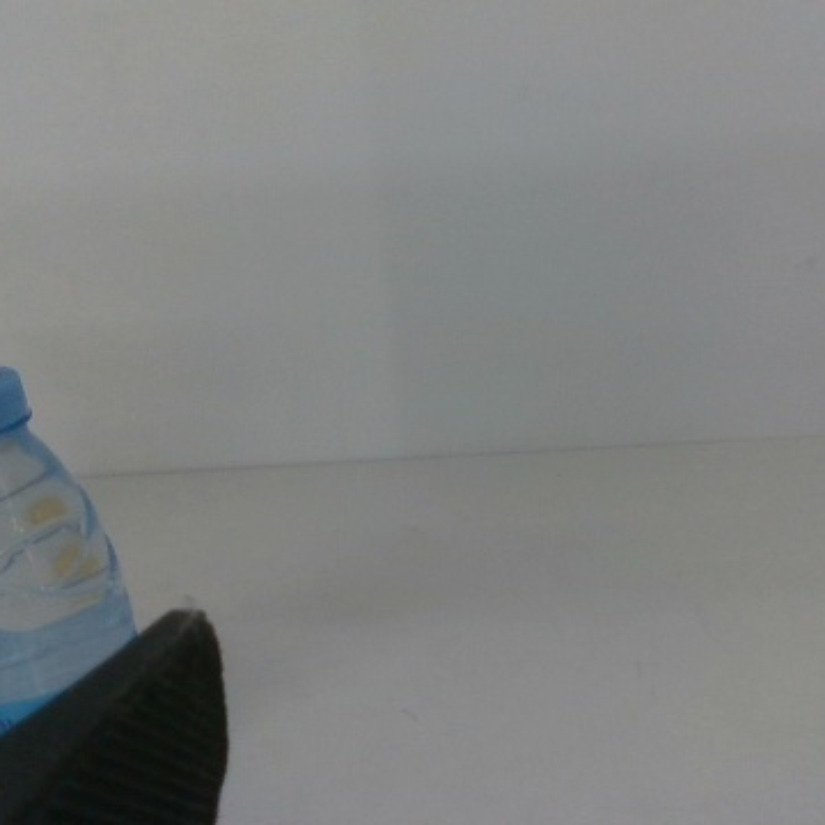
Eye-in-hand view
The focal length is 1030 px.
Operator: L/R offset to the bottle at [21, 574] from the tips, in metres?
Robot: Should be 0.156 metres left.
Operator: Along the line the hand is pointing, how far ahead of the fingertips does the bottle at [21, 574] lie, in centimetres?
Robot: 19.8 centimetres forward.
